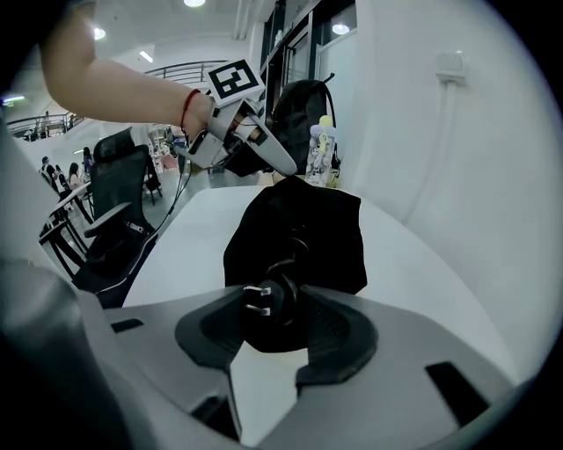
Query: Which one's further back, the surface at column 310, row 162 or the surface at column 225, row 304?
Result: The surface at column 310, row 162.
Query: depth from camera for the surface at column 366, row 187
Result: 47.4 centimeters.
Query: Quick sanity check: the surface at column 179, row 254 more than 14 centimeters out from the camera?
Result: Yep.
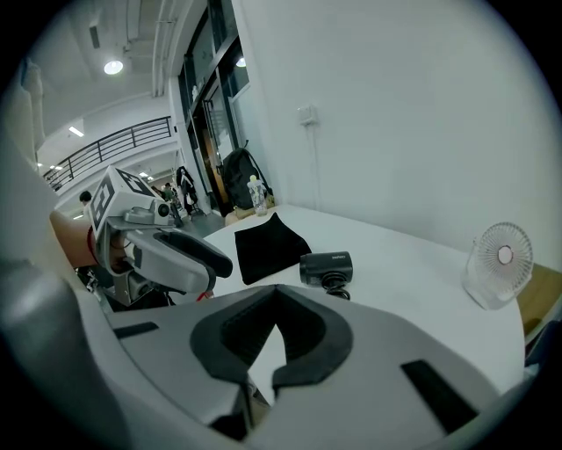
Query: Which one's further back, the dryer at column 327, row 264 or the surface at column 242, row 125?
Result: The surface at column 242, row 125.
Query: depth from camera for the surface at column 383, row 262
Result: 31.7 centimeters.
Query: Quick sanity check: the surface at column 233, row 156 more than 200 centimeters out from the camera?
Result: Nope.
